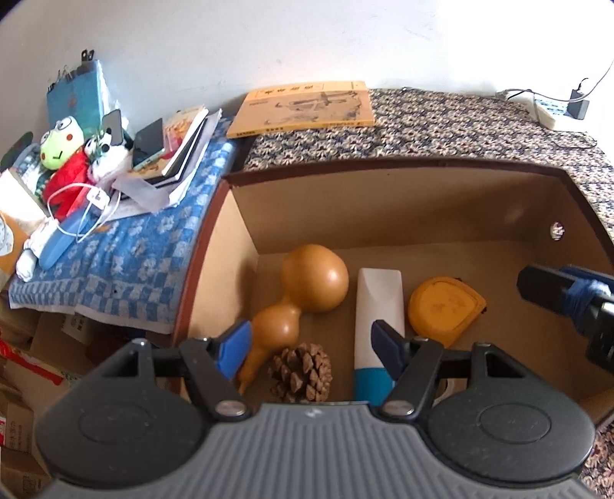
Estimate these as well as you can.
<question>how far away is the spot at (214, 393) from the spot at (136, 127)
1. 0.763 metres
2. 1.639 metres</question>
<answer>1. 0.763 metres</answer>
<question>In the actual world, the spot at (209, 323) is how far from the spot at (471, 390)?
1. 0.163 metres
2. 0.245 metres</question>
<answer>1. 0.163 metres</answer>
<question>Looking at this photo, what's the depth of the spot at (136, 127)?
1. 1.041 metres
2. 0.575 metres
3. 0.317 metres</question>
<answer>2. 0.575 metres</answer>
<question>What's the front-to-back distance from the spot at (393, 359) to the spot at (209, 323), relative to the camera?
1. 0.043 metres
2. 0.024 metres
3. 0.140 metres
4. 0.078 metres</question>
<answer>4. 0.078 metres</answer>
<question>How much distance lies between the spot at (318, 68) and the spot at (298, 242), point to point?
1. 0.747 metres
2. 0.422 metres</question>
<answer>2. 0.422 metres</answer>
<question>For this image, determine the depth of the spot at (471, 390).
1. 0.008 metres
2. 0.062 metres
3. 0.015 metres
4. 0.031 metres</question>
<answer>2. 0.062 metres</answer>
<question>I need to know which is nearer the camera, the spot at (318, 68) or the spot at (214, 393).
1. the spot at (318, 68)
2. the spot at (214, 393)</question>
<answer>2. the spot at (214, 393)</answer>
